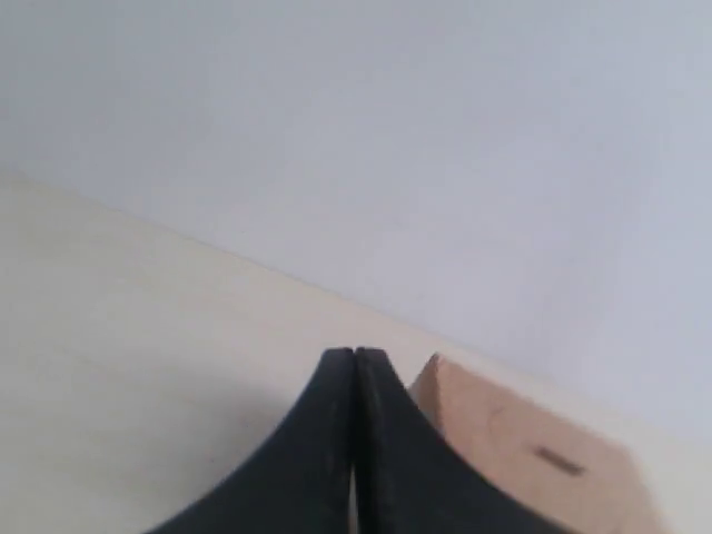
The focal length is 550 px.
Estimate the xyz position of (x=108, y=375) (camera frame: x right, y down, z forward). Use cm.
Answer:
(-18.9, 10.3, 42.6)

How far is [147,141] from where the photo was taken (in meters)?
0.646

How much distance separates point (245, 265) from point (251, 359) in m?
0.195

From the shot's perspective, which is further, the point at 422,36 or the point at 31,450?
the point at 422,36

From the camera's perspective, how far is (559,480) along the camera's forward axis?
0.375 meters

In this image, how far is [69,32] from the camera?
0.598m

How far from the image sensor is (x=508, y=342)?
76.0 cm

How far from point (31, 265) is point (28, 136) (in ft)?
0.698

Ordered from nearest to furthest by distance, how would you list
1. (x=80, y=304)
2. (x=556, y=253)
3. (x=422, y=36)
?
(x=80, y=304) → (x=422, y=36) → (x=556, y=253)

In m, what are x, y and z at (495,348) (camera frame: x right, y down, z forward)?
(0.197, 0.148, 0.765)

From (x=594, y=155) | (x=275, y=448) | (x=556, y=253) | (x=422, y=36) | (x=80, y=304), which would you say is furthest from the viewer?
(x=556, y=253)

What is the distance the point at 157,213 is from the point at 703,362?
2.516 ft

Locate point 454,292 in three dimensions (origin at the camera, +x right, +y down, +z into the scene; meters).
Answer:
(0.134, 0.066, 0.730)

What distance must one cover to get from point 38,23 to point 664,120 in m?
0.710

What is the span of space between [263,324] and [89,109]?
12.48 inches

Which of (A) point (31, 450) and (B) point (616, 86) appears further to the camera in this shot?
(B) point (616, 86)

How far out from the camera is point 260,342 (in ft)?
1.833

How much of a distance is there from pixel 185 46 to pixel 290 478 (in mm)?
614

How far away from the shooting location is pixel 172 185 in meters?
0.667

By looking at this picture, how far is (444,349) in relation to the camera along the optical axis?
728 mm

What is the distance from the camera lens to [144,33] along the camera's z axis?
59.9cm

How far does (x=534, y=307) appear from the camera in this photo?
2.429 ft
